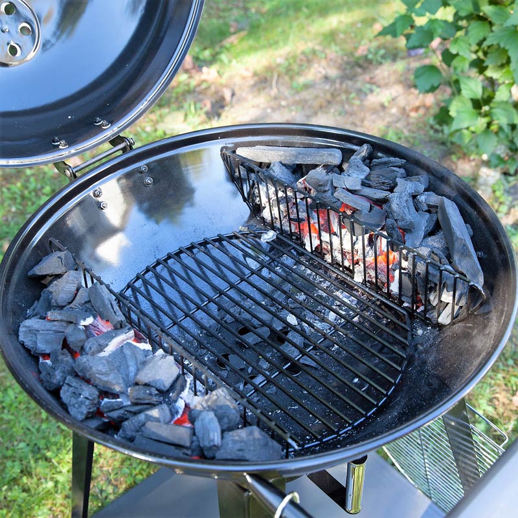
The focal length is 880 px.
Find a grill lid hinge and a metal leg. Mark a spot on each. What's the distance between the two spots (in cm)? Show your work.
Grill lid hinge: pixel (116, 148), depth ≈ 122.7 cm
Metal leg: pixel (462, 444), depth ≈ 118.2 cm
Gap across the image ≈ 61.9 cm
Depth gap = 122.7 - 118.2 = 4.5 cm
Straight-line distance = √(gap across the image² + depth gap²) = √(61.9² + 4.5²) = 62.1 cm
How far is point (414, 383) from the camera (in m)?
1.049
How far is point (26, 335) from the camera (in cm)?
103.4
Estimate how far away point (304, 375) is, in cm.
109.4
